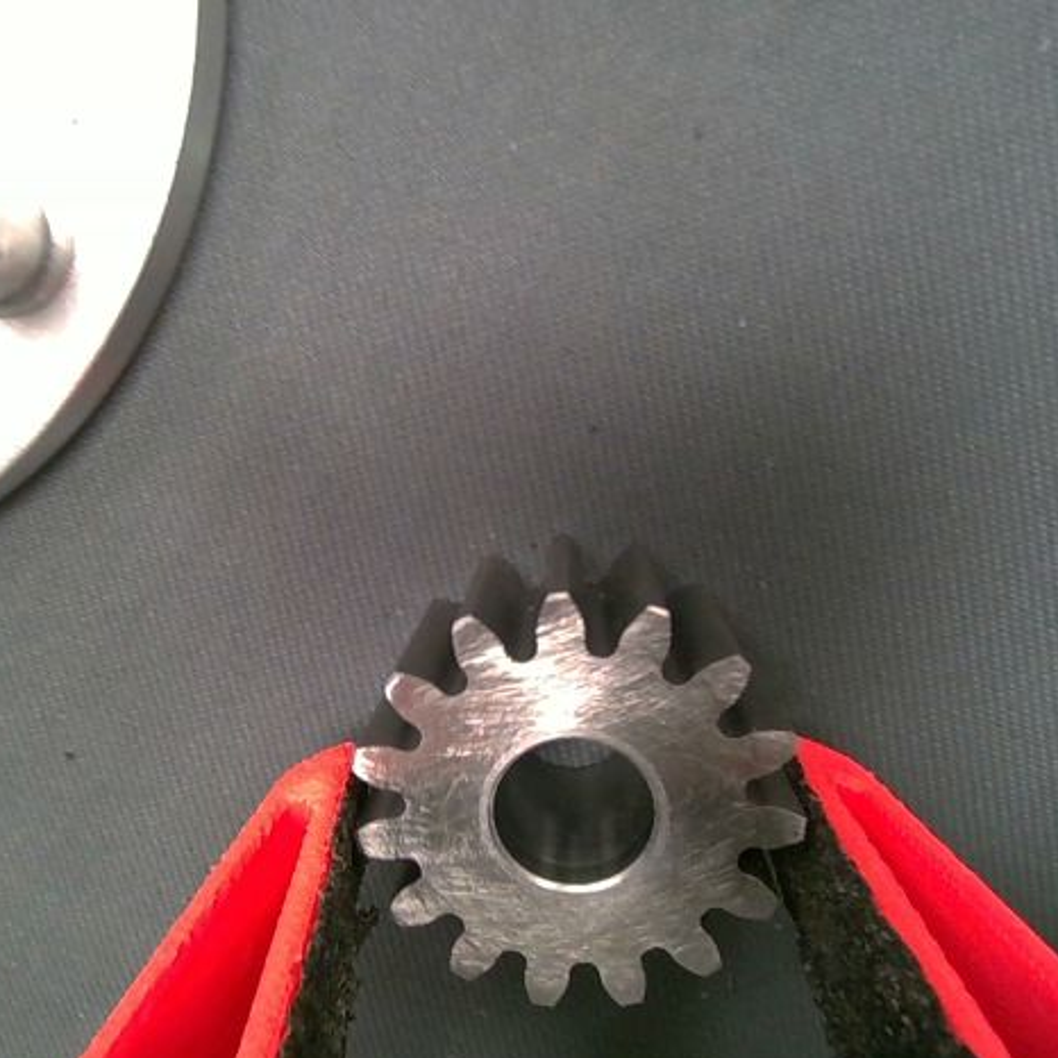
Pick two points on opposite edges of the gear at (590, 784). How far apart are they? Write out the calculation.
Physical span ~ 3.7 cm
Opposite edges: (464, 925), (727, 633)
Span in the image = sqrt((727 - 464)**2 + (925 - 633)**2) = 393 px
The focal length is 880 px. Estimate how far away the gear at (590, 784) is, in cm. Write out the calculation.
Depth = focal length * physical span / span in the image = 880 * 3.7 / 393 = 8.3 cm
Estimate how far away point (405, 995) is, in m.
0.115
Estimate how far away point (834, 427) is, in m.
0.095
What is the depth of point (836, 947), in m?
0.074
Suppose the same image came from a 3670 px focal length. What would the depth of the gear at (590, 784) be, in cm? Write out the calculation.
Depth = focal length * physical span / span in the image = 3670 * 3.7 / 393 = 34.6 cm
